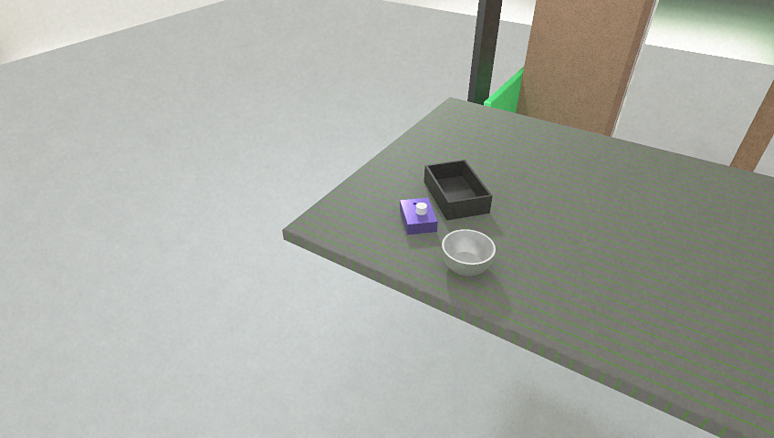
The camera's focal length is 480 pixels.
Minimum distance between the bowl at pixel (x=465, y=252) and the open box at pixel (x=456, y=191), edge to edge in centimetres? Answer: 9.2
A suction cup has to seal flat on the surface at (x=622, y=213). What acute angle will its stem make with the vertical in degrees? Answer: 0
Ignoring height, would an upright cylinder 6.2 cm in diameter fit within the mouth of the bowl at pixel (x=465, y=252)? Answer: Yes.
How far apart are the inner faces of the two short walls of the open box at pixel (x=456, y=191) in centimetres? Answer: 14.2
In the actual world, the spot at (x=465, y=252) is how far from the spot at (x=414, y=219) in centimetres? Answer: 12.2
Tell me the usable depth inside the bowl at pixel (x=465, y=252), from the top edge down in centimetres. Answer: 4.2
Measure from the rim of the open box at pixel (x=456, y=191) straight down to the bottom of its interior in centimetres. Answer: 4.1
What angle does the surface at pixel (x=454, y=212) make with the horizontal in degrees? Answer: 90
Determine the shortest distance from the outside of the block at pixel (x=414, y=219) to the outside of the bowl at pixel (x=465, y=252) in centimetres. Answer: 6.3
